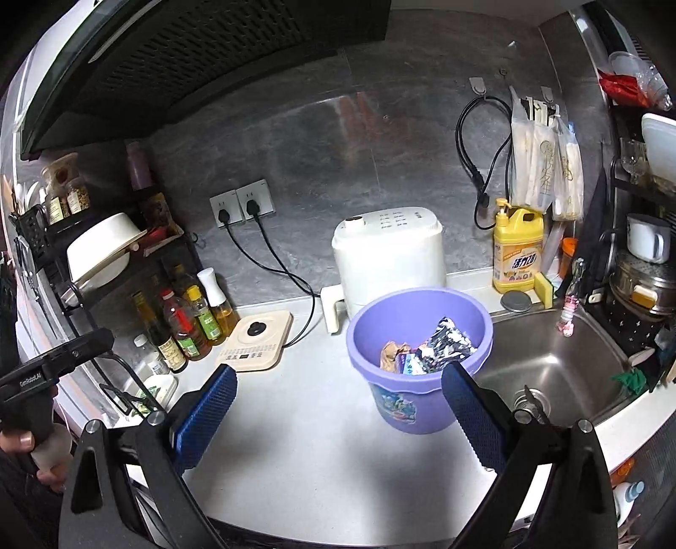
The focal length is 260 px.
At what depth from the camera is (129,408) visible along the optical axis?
1.441 feet

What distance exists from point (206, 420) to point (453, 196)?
637 mm

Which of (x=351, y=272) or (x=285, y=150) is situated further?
(x=285, y=150)

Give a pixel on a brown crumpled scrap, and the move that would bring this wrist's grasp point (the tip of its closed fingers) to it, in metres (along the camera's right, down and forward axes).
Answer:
(391, 353), offset (0.082, 0.063, 0.264)

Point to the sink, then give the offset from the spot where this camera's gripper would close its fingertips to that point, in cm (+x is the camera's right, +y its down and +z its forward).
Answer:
(549, 368), offset (55.5, 17.0, 36.3)

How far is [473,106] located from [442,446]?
2.263 feet

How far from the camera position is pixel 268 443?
38.1 cm

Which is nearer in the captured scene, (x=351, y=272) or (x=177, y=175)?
(x=351, y=272)

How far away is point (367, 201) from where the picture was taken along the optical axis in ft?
1.929

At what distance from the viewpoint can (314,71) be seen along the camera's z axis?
1.446 feet

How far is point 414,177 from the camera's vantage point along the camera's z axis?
0.546 m

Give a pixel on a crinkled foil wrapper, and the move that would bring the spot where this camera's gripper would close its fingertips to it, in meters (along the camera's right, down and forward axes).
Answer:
(448, 344), offset (0.150, 0.039, 0.200)

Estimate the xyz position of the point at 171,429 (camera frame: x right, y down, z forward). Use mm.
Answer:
(-53, 45, 62)

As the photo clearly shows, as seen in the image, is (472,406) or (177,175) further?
(177,175)

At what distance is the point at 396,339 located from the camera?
0.422 meters

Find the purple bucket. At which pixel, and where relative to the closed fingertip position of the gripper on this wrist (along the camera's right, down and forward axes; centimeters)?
(418,359), offset (11.8, 6.8, 23.5)

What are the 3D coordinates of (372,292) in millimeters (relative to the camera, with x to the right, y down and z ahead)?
(59, 6, 437)

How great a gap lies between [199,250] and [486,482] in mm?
846

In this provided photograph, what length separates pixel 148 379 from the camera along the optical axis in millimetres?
563

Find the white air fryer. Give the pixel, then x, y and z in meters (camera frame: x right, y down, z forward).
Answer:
(388, 258), at (0.080, -0.049, 0.404)

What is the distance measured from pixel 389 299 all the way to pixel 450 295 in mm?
96

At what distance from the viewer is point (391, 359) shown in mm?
392
